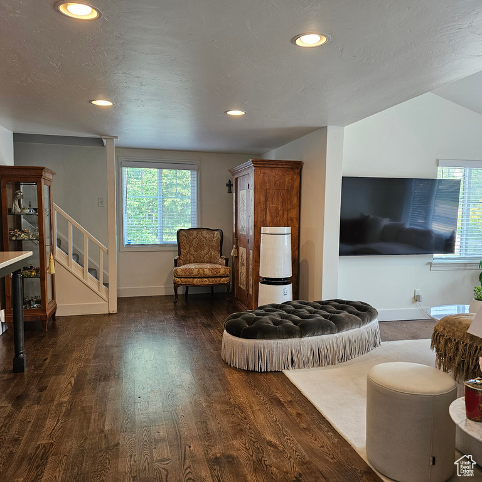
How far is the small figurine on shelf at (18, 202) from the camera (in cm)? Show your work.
Opposite edges: (19, 190), (16, 214)
Actual span ~ 26.8 cm
Apparent span = sqrt((19 - 16)**2 + (214 - 190)**2) = 24 px
Focal length ~ 400 px
Depth = focal length * actual span / apparent span = 400 * 26.8 / 24 = 446.7 cm
